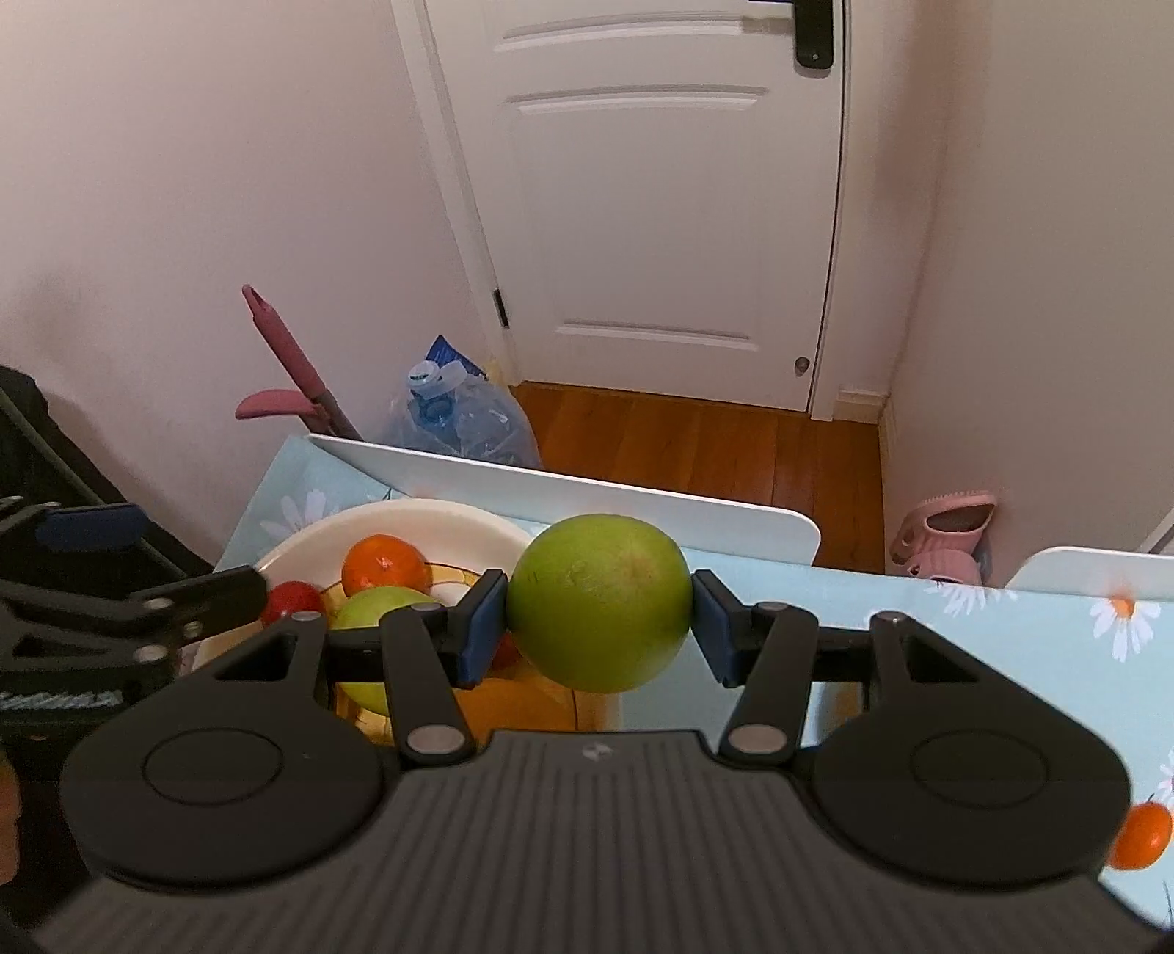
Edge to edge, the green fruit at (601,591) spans 4.4cm.
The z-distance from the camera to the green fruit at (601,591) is 11.8cm.
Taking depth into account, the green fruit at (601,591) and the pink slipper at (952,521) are 60.1cm apart.
